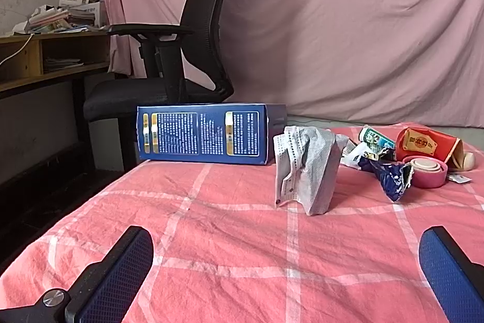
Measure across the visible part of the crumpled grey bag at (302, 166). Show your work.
Real span: about 6.1 cm
Endpoints: (275, 157), (336, 179)
Apparent span = sqrt((336 - 275)^2 + (179 - 157)^2) = 65 px
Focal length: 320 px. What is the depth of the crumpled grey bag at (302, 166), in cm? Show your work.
Distance = focal length * real span / apparent span = 320 * 6.1 / 65 = 30.0 cm
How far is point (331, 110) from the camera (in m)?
1.323
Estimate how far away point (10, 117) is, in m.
0.974
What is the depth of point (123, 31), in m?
0.690
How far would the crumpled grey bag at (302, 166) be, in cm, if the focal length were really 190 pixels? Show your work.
Distance = focal length * real span / apparent span = 190 * 6.1 / 65 = 17.8 cm
